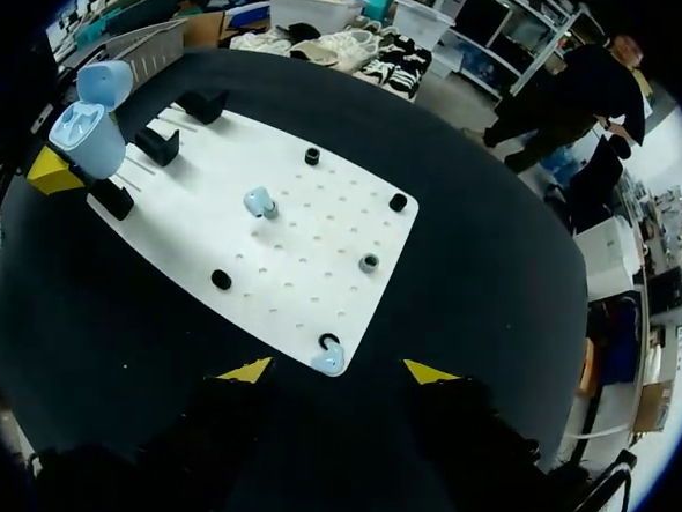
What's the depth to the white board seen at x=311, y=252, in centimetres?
17.0 cm, roughly.
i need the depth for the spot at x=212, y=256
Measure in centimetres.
Estimated at 15.4 cm.
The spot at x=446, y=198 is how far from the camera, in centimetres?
22.7 cm from the camera.
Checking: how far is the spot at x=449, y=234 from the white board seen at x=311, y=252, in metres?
Roughly 0.130 m in a straight line.
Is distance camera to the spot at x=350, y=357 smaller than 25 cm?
Yes.
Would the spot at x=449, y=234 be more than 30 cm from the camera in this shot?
No.
